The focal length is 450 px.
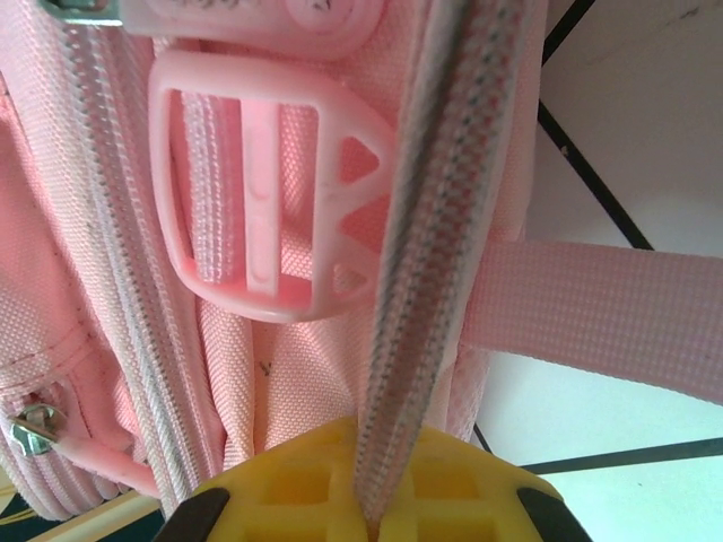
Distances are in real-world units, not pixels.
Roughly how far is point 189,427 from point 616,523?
5.00 inches

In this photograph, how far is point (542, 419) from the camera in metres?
0.145

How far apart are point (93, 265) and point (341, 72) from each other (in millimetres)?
64

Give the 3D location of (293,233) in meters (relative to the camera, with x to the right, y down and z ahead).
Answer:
(-0.012, -0.007, 0.079)

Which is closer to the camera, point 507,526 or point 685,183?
point 507,526

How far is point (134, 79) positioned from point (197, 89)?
0.62 inches

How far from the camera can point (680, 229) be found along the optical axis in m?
0.096

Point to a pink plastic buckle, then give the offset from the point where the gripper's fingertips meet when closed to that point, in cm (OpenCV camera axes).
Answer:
(260, 192), offset (-1.9, -4.8, -1.8)

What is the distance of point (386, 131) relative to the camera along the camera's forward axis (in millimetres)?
70

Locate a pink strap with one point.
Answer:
(598, 305)

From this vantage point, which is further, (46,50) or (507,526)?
(46,50)

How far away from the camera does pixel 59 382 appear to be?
12.6 centimetres

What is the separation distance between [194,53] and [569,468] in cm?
15.3

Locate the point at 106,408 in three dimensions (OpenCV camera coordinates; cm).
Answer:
(-7.7, 4.0, 13.4)

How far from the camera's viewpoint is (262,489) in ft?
0.212

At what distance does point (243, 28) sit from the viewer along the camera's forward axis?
0.067 m

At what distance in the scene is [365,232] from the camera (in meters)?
0.077

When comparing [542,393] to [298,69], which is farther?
[542,393]

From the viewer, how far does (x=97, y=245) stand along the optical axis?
0.089m
